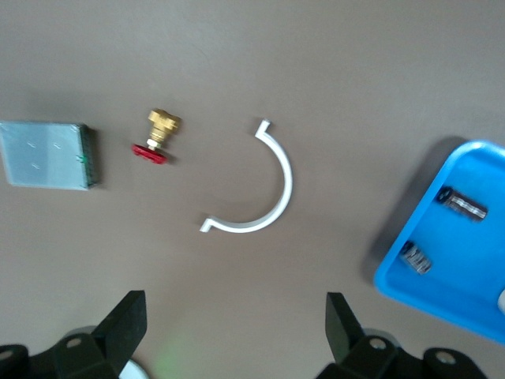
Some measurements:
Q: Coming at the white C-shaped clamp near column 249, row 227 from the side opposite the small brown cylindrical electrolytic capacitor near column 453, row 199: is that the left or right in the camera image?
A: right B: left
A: B: left
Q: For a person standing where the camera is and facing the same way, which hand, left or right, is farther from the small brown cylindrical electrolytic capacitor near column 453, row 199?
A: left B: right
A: A: left
